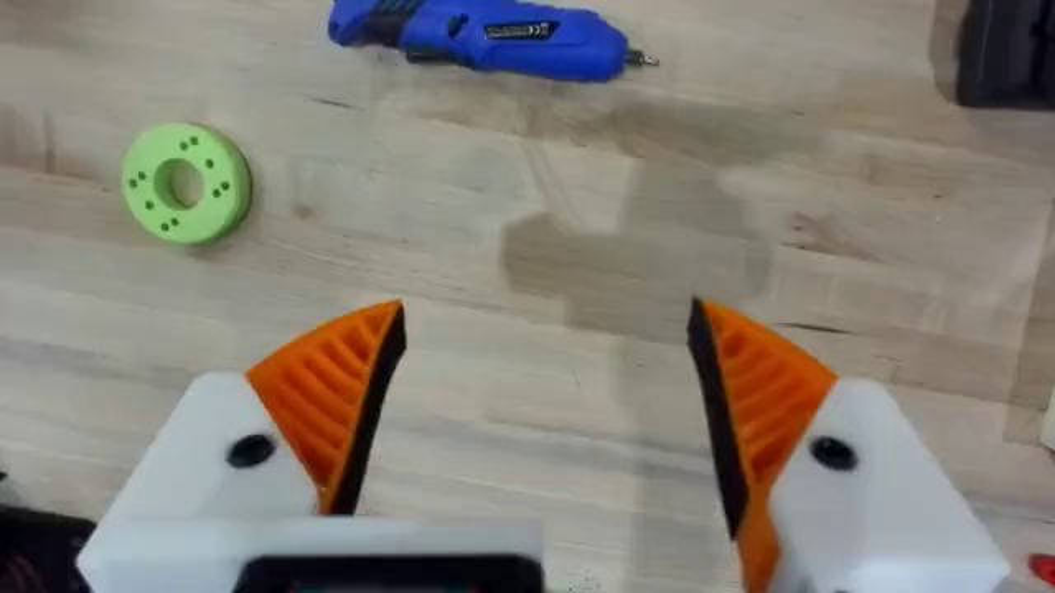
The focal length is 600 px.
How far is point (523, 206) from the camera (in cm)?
46.2
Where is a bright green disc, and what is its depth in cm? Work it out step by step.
Position in the image: (173, 142)
Edges: (122, 183), (249, 183)
Apparent span = 249 - 122 = 127 px
Physical span ~ 9.2 cm
Distance from the camera = focal length * physical span / apparent span = 600 * 9.2 / 127 = 43.5 cm
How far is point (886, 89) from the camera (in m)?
0.441
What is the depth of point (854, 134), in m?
0.447
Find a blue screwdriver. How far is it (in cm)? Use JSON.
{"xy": [511, 35], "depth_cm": 39.8}
